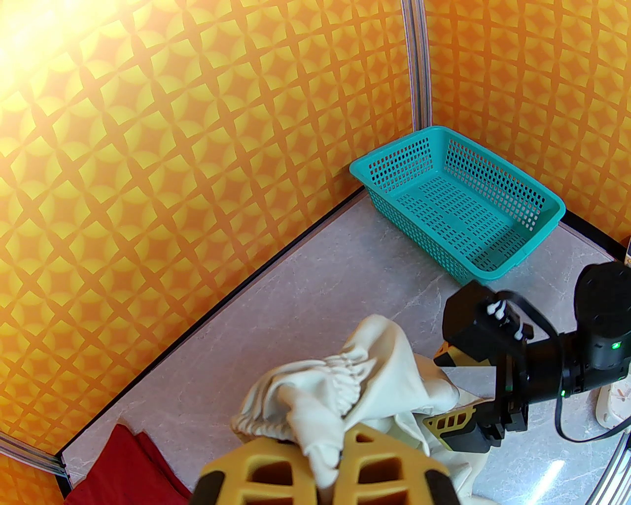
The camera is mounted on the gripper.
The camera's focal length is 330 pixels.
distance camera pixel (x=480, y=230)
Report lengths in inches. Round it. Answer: 23in
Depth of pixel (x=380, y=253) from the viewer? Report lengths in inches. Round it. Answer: 23in
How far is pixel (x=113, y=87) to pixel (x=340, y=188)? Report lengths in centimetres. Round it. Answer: 49cm
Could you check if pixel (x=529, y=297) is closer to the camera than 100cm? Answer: Yes
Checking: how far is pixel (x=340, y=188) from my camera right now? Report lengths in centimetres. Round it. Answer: 68cm
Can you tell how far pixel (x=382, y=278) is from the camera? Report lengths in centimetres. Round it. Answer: 55cm
